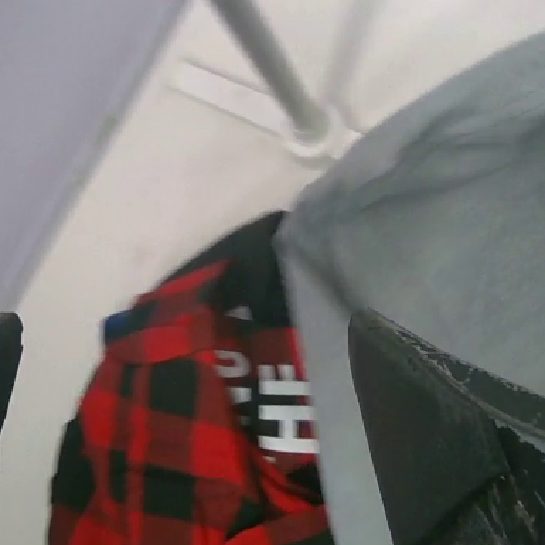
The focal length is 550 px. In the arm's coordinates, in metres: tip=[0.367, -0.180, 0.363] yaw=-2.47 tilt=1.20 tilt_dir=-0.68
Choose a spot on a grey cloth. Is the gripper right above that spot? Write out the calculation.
Grey cloth: at (491, 217)
Where the gripper would land: (409, 377)
Error right in the picture ≈ 0.077 m
Error up in the picture ≈ 0.068 m
Picture right, in the arm's axes = (cos(yaw), sin(yaw)) = (cos(-2.47), sin(-2.47)) = (-0.783, -0.622)
Picture up, in the arm's axes = (-sin(yaw), cos(yaw)) = (0.622, -0.783)
Move = error right * picture right + error up * picture up = 0.077 * (-0.783, -0.622) + 0.068 * (0.622, -0.783) = (-0.018, -0.101) m
Target = tip + move = (0.367, -0.180) + (-0.018, -0.101) = (0.349, -0.281) m
Distance to move = sqrt((-0.018)^2 + (-0.101)^2) = 0.103 m
Lined up (within 0.02 m)? 0.103 >= 0.02, so no
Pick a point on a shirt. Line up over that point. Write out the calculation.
Shirt: at (188, 453)
Where the gripper would land: (409, 377)
Error right in the picture ≈ -0.115 m
Error up in the picture ≈ -0.050 m
Picture right, in the arm's axes = (cos(yaw), sin(yaw)) = (cos(-2.47), sin(-2.47)) = (-0.783, -0.622)
Picture up, in the arm's axes = (-sin(yaw), cos(yaw)) = (0.622, -0.783)
Move = error right * picture right + error up * picture up = -0.115 * (-0.783, -0.622) + (-0.050) * (0.622, -0.783) = (0.059, 0.111) m
Target = tip + move = (0.367, -0.180) + (0.059, 0.111) = (0.426, -0.069) m
Distance to move = sqrt(0.059^2 + 0.111^2) = 0.126 m
Already lined up (within 0.02 m)? 0.126 >= 0.02, so no
